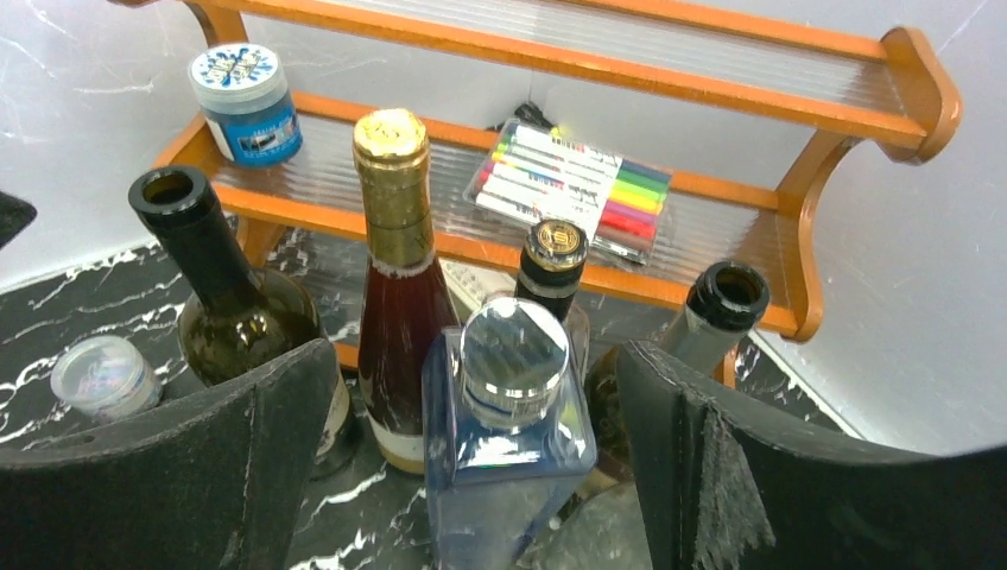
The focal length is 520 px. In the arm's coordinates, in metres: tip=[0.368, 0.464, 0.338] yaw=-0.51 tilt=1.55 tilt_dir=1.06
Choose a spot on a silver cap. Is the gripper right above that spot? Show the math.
Silver cap: at (514, 353)
Where the gripper would land: (476, 359)
Error right in the picture ≈ 0.011 m
Error up in the picture ≈ 0.001 m
Picture right, in the arm's axes = (cos(yaw), sin(yaw)) = (cos(-0.51), sin(-0.51)) = (0.873, -0.488)
Picture up, in the arm's axes = (-sin(yaw), cos(yaw)) = (0.488, 0.873)
Move = error right * picture right + error up * picture up = 0.011 * (0.873, -0.488) + 0.001 * (0.488, 0.873) = (0.010, -0.004) m
New position = tip + move = (0.368, 0.464) + (0.010, -0.004) = (0.378, 0.460) m
Distance to move = sqrt(0.010^2 + (-0.004)^2) = 0.011 m
Lined up (within 0.02 m)? 0.011 < 0.02, so yes
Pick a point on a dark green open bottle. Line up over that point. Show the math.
Dark green open bottle: at (227, 285)
Where the gripper would land: (476, 359)
Error right in the picture ≈ -0.118 m
Error up in the picture ≈ 0.078 m
Picture right, in the arm's axes = (cos(yaw), sin(yaw)) = (cos(-0.51), sin(-0.51)) = (0.873, -0.488)
Picture up, in the arm's axes = (-sin(yaw), cos(yaw)) = (0.488, 0.873)
Move = error right * picture right + error up * picture up = -0.118 * (0.873, -0.488) + 0.078 * (0.488, 0.873) = (-0.065, 0.126) m
New position = tip + move = (0.368, 0.464) + (-0.065, 0.126) = (0.303, 0.590) m
Distance to move = sqrt((-0.065)^2 + 0.126^2) = 0.142 m
Lined up before moving (within 0.02 m)? 0.142 >= 0.02, so no
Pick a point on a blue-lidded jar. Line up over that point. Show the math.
Blue-lidded jar: at (246, 101)
Where the gripper would land: (476, 359)
Error right in the picture ≈ -0.164 m
Error up in the picture ≈ 0.253 m
Picture right, in the arm's axes = (cos(yaw), sin(yaw)) = (cos(-0.51), sin(-0.51)) = (0.873, -0.488)
Picture up, in the arm's axes = (-sin(yaw), cos(yaw)) = (0.488, 0.873)
Move = error right * picture right + error up * picture up = -0.164 * (0.873, -0.488) + 0.253 * (0.488, 0.873) = (-0.020, 0.301) m
New position = tip + move = (0.368, 0.464) + (-0.020, 0.301) = (0.348, 0.765) m
Distance to move = sqrt((-0.020)^2 + 0.301^2) = 0.302 m
Lined up before moving (within 0.02 m)? 0.302 >= 0.02, so no
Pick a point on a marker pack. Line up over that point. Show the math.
Marker pack: at (581, 190)
Where the gripper would land: (476, 359)
Error right in the picture ≈ 0.083 m
Error up in the picture ≈ 0.233 m
Picture right, in the arm's axes = (cos(yaw), sin(yaw)) = (cos(-0.51), sin(-0.51)) = (0.873, -0.488)
Picture up, in the arm's axes = (-sin(yaw), cos(yaw)) = (0.488, 0.873)
Move = error right * picture right + error up * picture up = 0.083 * (0.873, -0.488) + 0.233 * (0.488, 0.873) = (0.186, 0.163) m
New position = tip + move = (0.368, 0.464) + (0.186, 0.163) = (0.554, 0.627) m
Distance to move = sqrt(0.186^2 + 0.163^2) = 0.247 m
Lined up before moving (within 0.02 m)? 0.247 >= 0.02, so no
